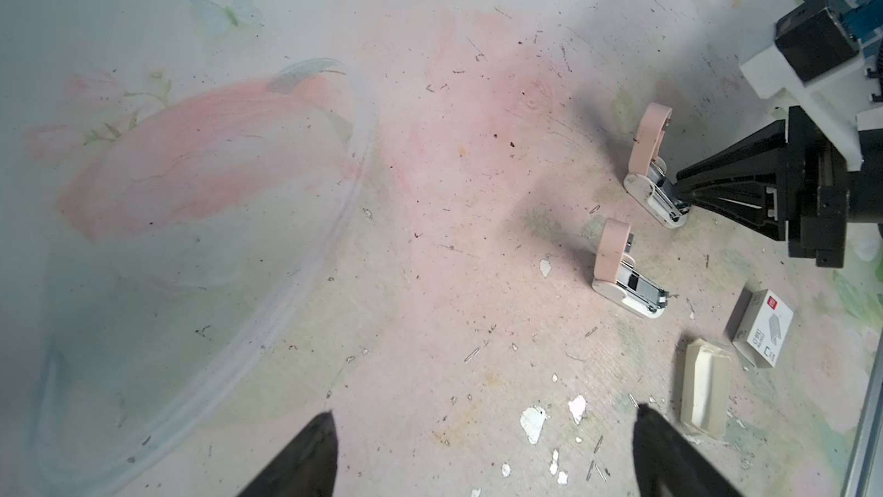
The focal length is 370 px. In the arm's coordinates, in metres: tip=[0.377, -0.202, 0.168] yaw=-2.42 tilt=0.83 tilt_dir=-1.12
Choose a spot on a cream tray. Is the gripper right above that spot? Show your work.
Cream tray: pixel (704, 383)
Going straight down, the gripper lands at: (410, 379)
Gap right in the picture ≈ 0.222 m
Gap up in the picture ≈ -0.009 m
Picture right, in the arm's axes = (cos(yaw), sin(yaw)) = (cos(-2.42), sin(-2.42)) = (-0.751, -0.661)
Picture up, in the arm's axes = (-sin(yaw), cos(yaw)) = (0.661, -0.751)
Move = gap right * picture right + gap up * picture up = 0.222 * (-0.751, -0.661) + (-0.009) * (0.661, -0.751) = (-0.173, -0.140) m
New position = tip + move = (0.377, -0.202) + (-0.173, -0.140) = (0.204, -0.342) m
Length of the move = sqrt((-0.173)^2 + (-0.140)^2) = 0.223 m
Lined up (within 0.02 m)? 0.223 >= 0.02, so no
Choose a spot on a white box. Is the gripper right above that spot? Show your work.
White box: pixel (762, 329)
Going straight down, the gripper lands at: (410, 379)
Gap right in the picture ≈ 0.292 m
Gap up in the picture ≈ 0.029 m
Picture right, in the arm's axes = (cos(yaw), sin(yaw)) = (cos(-2.42), sin(-2.42)) = (-0.751, -0.661)
Picture up, in the arm's axes = (-sin(yaw), cos(yaw)) = (0.661, -0.751)
Move = gap right * picture right + gap up * picture up = 0.292 * (-0.751, -0.661) + 0.029 * (0.661, -0.751) = (-0.200, -0.215) m
New position = tip + move = (0.377, -0.202) + (-0.200, -0.215) = (0.177, -0.417) m
Length of the move = sqrt((-0.200)^2 + (-0.215)^2) = 0.294 m
Lined up (within 0.02 m)? 0.294 >= 0.02, so no
